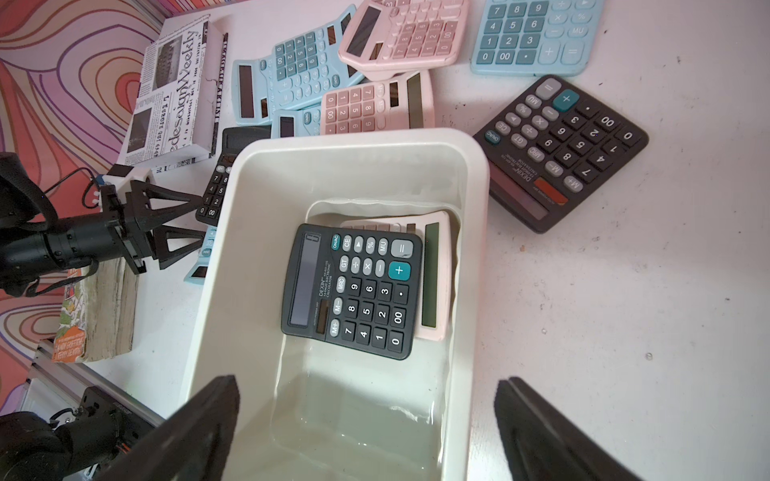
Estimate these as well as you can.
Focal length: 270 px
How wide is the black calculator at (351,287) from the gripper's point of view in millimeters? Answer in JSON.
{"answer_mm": 149}
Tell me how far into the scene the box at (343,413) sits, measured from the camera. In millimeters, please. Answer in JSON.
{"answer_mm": 312}
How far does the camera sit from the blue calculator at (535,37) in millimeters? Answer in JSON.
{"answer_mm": 302}
